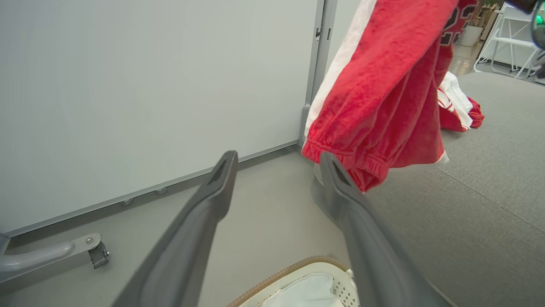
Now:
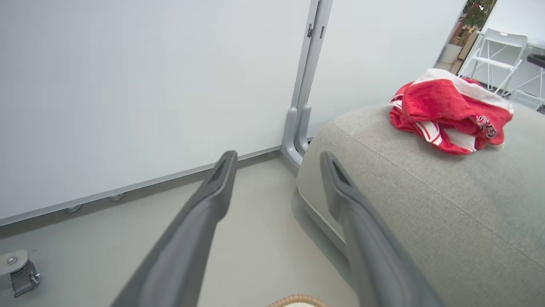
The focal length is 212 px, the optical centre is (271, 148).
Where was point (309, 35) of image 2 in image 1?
[317, 37]
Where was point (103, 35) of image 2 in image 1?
[148, 58]
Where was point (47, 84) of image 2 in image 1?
[108, 100]
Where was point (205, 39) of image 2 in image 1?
[226, 53]
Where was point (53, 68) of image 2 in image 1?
[112, 88]
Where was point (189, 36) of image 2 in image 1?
[213, 52]
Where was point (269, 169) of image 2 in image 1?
[289, 162]
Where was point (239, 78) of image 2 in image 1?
[257, 82]
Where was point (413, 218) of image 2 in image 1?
[413, 190]
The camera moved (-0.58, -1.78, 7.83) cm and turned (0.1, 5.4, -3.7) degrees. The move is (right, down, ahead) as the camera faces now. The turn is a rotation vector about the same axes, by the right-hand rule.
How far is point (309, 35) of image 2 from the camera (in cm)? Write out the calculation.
In image 1: (317, 37)
Lens distortion: small
With the camera's turn undone = (317, 37) rotated by (-0.1, -5.4, 3.7) degrees = (303, 42)
Disparity in y = 42 - 35 = 7 px, too small to triangulate
Depth by eye ~ 61.6 cm
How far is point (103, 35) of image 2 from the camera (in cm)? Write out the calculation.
In image 1: (148, 58)
Lens distortion: too large to triangulate
Depth by eye ~ 36.1 cm
